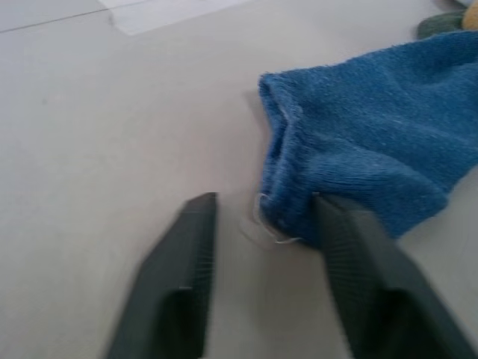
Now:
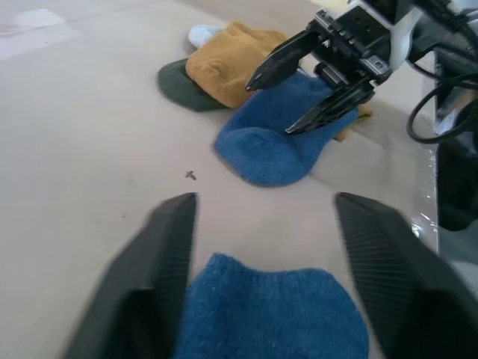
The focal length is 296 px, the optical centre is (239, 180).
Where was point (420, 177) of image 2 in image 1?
out of view
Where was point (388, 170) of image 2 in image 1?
out of view
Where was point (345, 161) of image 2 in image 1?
out of view
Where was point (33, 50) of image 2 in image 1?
out of view
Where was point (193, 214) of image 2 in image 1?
on the gripper
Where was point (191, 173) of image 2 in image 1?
out of view
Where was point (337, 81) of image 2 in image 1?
out of view
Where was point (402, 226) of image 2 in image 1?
on the gripper
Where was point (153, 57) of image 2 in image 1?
[401, 13]
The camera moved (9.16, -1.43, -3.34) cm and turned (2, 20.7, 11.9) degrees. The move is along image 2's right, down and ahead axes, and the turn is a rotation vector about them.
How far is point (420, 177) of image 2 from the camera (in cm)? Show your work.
In image 1: out of view, so can't triangulate
Estimated depth: about 26.0 cm
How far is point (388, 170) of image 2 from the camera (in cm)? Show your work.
In image 1: out of view, so can't triangulate
Estimated depth: about 25.6 cm
